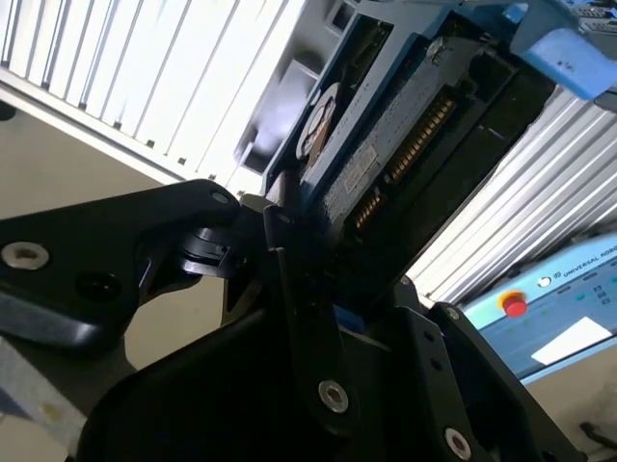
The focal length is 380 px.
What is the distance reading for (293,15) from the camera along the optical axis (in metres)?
0.377

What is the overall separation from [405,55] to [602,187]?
0.490 m

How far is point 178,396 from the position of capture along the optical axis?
2.47 inches

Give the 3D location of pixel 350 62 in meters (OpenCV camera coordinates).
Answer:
(0.019, -0.073, 0.167)

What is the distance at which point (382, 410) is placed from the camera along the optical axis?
7.9cm

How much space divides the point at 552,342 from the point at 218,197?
0.631 m

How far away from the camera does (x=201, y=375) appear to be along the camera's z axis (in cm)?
6.8

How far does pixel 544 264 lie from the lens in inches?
19.51

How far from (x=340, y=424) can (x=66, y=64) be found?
486mm

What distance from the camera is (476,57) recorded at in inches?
3.55

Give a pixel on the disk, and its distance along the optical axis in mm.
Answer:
(387,145), 109 mm

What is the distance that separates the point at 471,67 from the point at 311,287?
6.5 cm

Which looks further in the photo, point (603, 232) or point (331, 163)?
point (603, 232)

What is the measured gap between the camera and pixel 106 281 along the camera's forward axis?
0.071m

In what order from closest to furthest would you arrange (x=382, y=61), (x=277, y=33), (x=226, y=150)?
(x=382, y=61)
(x=277, y=33)
(x=226, y=150)

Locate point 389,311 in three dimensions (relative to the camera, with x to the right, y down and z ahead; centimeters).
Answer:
(2.4, 2.4, 11.1)

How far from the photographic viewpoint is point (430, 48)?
0.108 meters
